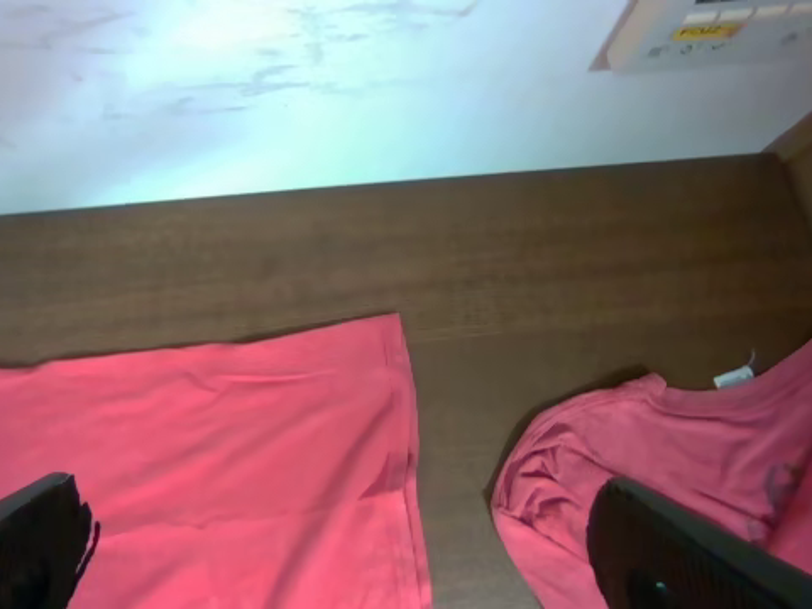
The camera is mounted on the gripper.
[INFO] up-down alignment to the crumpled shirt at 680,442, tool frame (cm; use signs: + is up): -19.7
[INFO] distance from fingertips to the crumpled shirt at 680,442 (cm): 41.9
